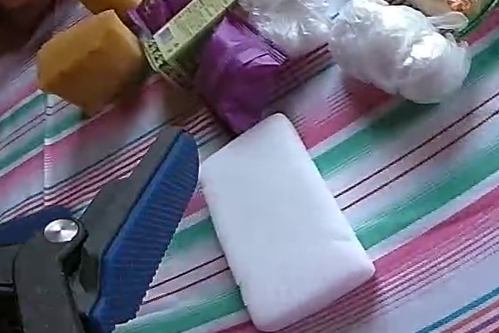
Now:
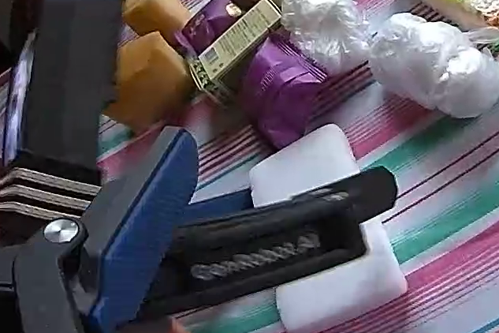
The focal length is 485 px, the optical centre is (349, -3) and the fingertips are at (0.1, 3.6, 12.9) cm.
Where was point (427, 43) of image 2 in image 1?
[391, 26]
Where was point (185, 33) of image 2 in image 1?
[139, 12]
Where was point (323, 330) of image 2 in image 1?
[288, 319]
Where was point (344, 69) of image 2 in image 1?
[303, 51]
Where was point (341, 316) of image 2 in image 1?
[310, 306]
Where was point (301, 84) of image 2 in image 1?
[259, 66]
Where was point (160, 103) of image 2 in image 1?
[113, 84]
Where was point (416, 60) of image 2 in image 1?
[379, 44]
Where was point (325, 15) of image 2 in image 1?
out of view
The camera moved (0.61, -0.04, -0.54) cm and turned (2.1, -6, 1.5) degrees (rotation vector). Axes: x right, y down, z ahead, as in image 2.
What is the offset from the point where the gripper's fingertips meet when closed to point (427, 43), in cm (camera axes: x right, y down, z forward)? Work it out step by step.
In image 1: (391, 26)
Lens distortion: too large to triangulate
Estimated depth ~ 22.5 cm
Right of the camera = (x - centre x) * depth / focal length = (427 - 349) * 22.5 / 485 = 3.6 cm
Down from the camera = (y - centre y) * depth / focal length = (43 - (-3)) * 22.5 / 485 = 2.1 cm
Offset = (right, down, depth) - fingertips = (3.6, 2.1, 22.5) - (0.1, 3.6, 12.9) = (3.5, -1.5, 9.6) cm
Is that point where the fingertips would close? no
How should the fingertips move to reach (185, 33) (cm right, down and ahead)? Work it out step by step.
In image 1: (139, 12)
Lens distortion: too large to triangulate
Estimated depth ~ 35.5 cm
Right of the camera ~ -12.5 cm
Down from the camera ~ 2.7 cm
Offset = (right, down, depth) - fingertips = (-12.5, 2.7, 35.5) - (0.1, 3.6, 12.9) = (-12.6, -0.9, 22.6) cm
Is that point where the fingertips would close? no
